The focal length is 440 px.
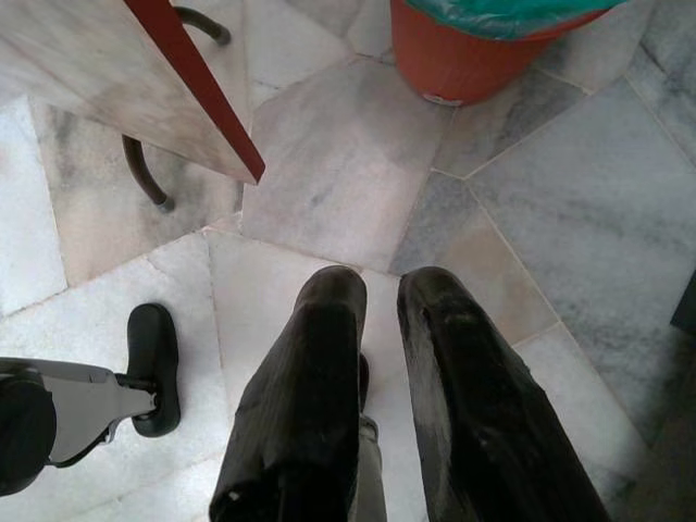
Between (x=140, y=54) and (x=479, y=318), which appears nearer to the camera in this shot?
(x=479, y=318)

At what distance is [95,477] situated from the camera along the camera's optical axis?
2.174ft

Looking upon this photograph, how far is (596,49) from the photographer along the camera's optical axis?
671 mm

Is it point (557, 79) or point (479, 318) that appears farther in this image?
point (557, 79)

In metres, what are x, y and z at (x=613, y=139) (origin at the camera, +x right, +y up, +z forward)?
(0.410, 0.181, 0.663)

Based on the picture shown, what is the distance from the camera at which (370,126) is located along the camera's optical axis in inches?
26.55

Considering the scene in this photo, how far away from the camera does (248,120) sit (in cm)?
67.9

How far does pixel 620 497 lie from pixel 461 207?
19.09 inches

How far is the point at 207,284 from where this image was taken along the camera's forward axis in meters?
0.667

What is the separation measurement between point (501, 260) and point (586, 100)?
0.282 meters

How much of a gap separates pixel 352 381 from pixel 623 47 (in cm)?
81.5

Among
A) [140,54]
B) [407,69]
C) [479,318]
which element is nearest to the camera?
[479,318]

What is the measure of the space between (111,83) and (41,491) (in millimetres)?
695

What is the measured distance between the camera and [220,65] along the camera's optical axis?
687 mm

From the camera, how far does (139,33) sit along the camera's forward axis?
0.601 feet

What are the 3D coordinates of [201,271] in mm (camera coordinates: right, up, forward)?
(-222, -21, 668)

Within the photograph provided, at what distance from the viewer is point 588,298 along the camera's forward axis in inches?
25.56

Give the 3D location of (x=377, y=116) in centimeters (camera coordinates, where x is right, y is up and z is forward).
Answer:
(4.8, 21.8, 67.5)

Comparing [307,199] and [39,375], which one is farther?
[307,199]

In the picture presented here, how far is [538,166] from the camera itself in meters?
0.661

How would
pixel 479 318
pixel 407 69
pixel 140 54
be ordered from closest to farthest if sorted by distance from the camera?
pixel 479 318 → pixel 140 54 → pixel 407 69

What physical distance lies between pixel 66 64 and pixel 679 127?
792 mm

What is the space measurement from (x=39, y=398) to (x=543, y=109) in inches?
28.35
